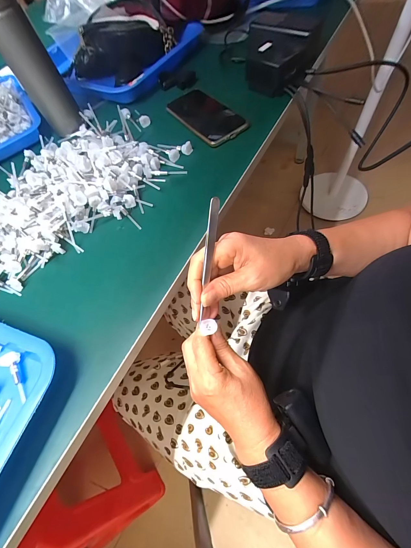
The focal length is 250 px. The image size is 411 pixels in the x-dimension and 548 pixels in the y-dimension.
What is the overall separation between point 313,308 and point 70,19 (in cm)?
100.5

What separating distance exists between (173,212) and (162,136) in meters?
0.187

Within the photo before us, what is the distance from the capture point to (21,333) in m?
0.264

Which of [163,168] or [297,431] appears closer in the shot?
[297,431]

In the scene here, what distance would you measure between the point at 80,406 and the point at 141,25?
63.4 centimetres

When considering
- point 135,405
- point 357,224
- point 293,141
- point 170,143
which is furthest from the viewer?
point 293,141

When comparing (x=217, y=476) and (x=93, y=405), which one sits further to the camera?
(x=217, y=476)

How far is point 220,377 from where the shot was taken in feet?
0.790

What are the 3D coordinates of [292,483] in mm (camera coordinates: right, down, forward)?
(78, 185, 217)

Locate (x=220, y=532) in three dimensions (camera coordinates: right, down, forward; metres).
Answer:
(0.046, 0.778, 0.731)

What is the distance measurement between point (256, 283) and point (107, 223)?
0.242m

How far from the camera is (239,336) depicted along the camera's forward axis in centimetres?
45.4

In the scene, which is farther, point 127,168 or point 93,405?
point 127,168

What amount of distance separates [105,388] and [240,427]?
14.2cm

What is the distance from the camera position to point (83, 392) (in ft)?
0.836

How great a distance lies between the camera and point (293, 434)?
255mm

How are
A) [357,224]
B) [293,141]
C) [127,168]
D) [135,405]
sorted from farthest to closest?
[293,141] > [135,405] > [127,168] > [357,224]

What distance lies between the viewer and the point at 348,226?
32.4 centimetres

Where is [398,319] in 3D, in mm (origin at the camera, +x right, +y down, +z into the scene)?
(173, 41, 224)

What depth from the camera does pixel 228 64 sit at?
48.4 centimetres

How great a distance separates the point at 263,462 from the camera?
0.741 ft

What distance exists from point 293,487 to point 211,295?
0.609 ft

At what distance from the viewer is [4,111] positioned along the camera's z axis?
51.3 centimetres
